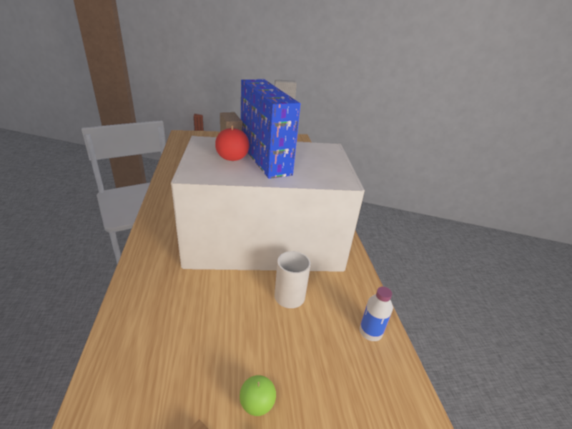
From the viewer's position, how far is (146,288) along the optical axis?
80.6 cm

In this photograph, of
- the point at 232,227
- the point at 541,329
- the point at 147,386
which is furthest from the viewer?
the point at 541,329

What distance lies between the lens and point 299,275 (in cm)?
73.7

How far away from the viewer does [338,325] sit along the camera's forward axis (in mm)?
763

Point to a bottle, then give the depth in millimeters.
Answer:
(377, 314), 692 millimeters

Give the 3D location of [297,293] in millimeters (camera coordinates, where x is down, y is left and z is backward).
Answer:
(179, -27, -769)

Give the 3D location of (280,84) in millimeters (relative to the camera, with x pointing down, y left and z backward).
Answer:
(-615, 25, -1601)

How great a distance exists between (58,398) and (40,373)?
7.00 inches

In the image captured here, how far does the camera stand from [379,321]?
2.296 feet

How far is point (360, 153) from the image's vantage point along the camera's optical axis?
112.33 inches

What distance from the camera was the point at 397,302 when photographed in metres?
2.106

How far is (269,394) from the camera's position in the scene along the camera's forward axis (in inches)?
22.51

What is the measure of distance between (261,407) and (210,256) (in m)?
0.392

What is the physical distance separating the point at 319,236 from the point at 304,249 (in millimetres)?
53

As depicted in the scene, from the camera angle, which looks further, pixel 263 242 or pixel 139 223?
pixel 139 223

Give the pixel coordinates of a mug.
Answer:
[292,282]

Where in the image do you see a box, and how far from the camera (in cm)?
(269, 126), 72.2 cm

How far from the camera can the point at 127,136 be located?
76.01 inches

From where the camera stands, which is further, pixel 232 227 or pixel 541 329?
pixel 541 329

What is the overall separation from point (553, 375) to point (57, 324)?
102.44 inches
